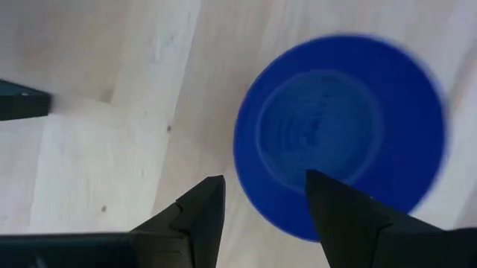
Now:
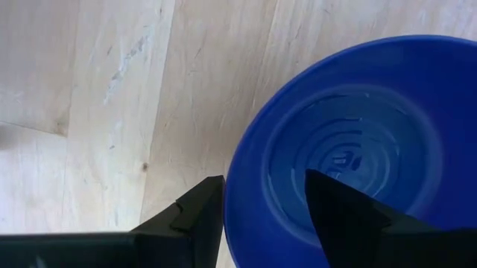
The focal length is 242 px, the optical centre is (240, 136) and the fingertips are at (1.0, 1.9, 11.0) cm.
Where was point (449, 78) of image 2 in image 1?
[379, 66]
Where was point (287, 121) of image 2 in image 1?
[271, 101]
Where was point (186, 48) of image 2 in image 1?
[206, 41]
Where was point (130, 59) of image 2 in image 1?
[164, 49]
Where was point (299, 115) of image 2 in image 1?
[280, 95]
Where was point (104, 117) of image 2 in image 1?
[141, 90]
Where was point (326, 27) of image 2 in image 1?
[302, 30]
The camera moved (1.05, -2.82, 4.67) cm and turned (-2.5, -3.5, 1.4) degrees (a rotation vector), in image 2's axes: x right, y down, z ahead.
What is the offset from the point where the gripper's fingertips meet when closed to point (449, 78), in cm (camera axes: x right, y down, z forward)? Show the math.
In image 1: (379, 66)
Lens distortion: small
With the camera's turn undone = (379, 66) rotated by (2.5, 3.5, -1.4) degrees = (400, 48)
Disparity in x = 400 - 449 = -49 px
Pixels from centre = 400 - 240 = 160 px
Depth = (focal length × move right - pixels from centre × move ahead) / disparity = (242 × 1.05 - 160 × 4.67) / (-49) = (254.1 - 747.2) / (-49) = -493.1 / (-49) = 10.1 cm
Right of the camera = (x - centre x) × depth / focal length = (449 - 240) × 10.1 / 242 = 8.7 cm
Down from the camera = (y - centre y) × depth / focal length = (78 - 136) × 10.1 / 242 = -2.4 cm
Offset = (right, down, depth) - fingertips = (8.7, -2.4, 10.1) - (1.0, 1.9, 11.0) = (7.7, -4.3, -0.9) cm
Between the fingers? no
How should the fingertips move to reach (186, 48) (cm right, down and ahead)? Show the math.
In image 1: (206, 41)
Lens distortion: small
With the camera's turn undone = (206, 41) rotated by (2.5, 3.5, -1.4) degrees = (218, 30)
Disparity in x = 218 - 186 = 32 px
Pixels from centre = 218 - 240 = -22 px
Depth = (focal length × move right - pixels from centre × move ahead) / disparity = (242 × 1.05 - (-22) × 4.67) / 32 = (254.1 - (-102.74)) / 32 = 356.84 / 32 = 11.2 cm
Right of the camera = (x - centre x) × depth / focal length = (186 - 240) × 11.2 / 242 = -2.5 cm
Down from the camera = (y - centre y) × depth / focal length = (48 - 136) × 11.2 / 242 = -4.1 cm
Offset = (right, down, depth) - fingertips = (-2.5, -4.1, 11.2) - (1.0, 1.9, 11.0) = (-3.5, -6.0, 0.2) cm
Between the fingers? no
